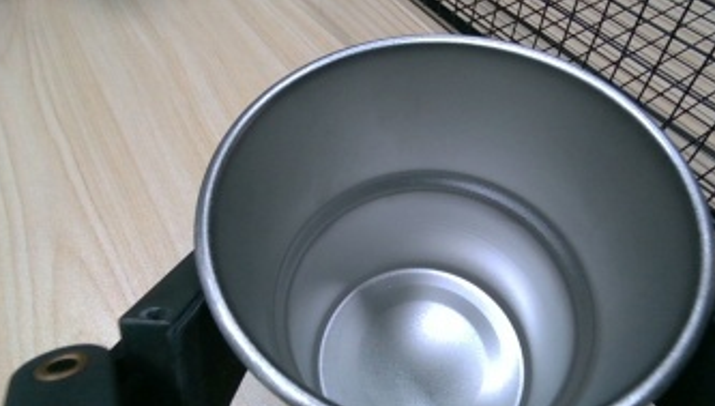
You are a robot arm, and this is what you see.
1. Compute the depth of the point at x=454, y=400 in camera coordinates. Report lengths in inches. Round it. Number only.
4
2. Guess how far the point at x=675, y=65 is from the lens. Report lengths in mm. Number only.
216
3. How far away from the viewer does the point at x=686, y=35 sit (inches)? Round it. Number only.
9
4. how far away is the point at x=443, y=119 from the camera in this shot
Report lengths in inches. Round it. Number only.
4
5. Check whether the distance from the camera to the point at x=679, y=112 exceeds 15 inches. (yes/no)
No
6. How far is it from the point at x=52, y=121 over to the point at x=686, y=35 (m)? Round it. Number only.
0.31
